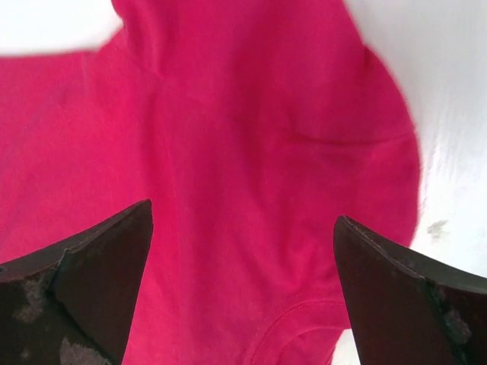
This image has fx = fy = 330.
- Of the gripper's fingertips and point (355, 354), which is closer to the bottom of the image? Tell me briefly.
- Point (355, 354) is nearer the bottom of the image than the gripper's fingertips.
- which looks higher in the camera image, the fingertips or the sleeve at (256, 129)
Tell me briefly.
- In the camera image, the sleeve at (256, 129) appears higher than the fingertips.
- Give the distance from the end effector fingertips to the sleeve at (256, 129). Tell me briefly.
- Straight-line range from the fingertips to the sleeve at (256, 129): 3.4 in.
